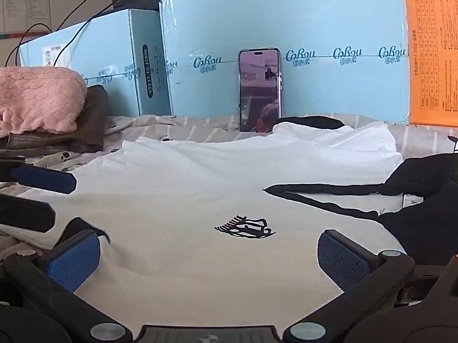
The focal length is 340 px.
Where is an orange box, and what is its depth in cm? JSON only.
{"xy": [451, 42], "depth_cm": 50.6}
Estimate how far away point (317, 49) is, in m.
0.57
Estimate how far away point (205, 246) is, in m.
0.23
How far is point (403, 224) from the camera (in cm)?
21.3
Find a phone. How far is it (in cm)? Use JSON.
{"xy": [259, 67], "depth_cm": 58.5}
